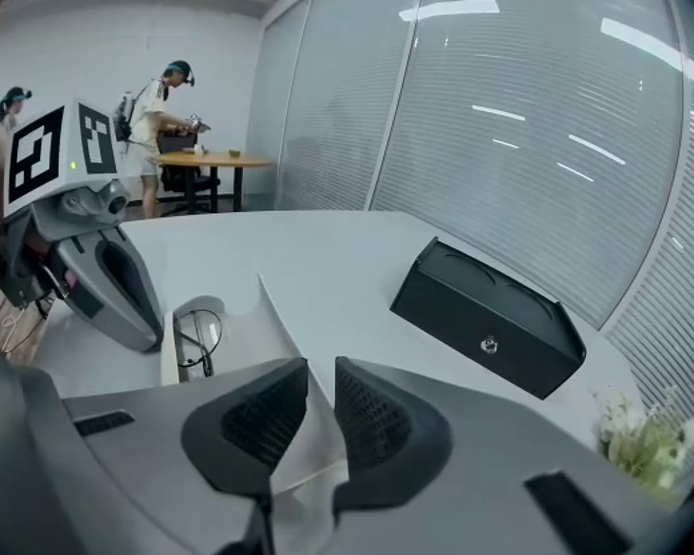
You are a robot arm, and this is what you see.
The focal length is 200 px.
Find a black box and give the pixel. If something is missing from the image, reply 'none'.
<489, 314>
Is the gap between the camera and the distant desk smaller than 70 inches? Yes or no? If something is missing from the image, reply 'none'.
Yes
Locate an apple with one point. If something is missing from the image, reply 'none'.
none
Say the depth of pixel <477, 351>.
8.8 inches
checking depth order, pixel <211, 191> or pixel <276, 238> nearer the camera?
Pixel <276, 238>
